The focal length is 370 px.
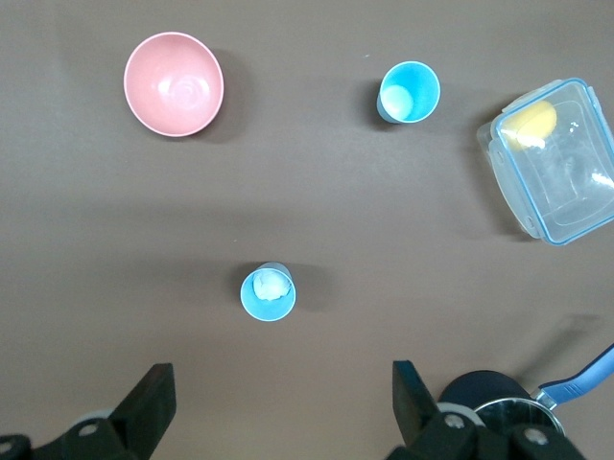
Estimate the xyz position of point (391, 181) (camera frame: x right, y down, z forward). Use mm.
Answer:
(126, -76, 567)

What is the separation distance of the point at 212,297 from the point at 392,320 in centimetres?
29.4

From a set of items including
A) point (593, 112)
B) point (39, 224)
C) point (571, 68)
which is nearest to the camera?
point (593, 112)

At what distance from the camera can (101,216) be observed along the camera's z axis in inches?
22.71

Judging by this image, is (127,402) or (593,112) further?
(593,112)

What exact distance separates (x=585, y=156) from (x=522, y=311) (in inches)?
9.99

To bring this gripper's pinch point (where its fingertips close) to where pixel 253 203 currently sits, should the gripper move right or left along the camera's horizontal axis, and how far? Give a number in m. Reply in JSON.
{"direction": "left", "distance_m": 0.075}

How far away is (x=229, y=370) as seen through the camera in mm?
618

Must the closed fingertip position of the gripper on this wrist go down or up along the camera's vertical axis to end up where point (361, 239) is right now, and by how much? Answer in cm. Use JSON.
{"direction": "up", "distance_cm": 4.8}

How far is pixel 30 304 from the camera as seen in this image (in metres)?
0.600

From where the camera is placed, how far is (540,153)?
1.682 feet

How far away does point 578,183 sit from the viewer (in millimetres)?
522

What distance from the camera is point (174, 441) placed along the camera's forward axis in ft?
2.101

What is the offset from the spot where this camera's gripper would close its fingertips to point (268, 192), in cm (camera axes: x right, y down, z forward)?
(-5.2, -12.0, 40.7)

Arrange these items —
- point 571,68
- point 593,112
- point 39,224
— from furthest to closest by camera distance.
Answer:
1. point 39,224
2. point 571,68
3. point 593,112

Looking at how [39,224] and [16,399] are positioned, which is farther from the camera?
[16,399]

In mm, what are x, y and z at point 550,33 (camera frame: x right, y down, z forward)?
(347, -287, 530)

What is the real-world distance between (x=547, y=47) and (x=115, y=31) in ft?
2.057

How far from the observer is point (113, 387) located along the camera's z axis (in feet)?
2.049

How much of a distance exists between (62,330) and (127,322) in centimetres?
10.9

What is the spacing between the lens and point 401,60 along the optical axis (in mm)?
539

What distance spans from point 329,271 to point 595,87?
18.88 inches

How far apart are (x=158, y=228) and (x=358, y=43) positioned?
0.410 m

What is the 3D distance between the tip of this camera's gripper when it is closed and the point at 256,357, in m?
0.481

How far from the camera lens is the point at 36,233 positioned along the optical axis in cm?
58.1

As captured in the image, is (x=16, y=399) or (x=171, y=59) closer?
(x=171, y=59)

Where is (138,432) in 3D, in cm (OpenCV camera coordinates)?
(-5.5, 6.5, 11.8)
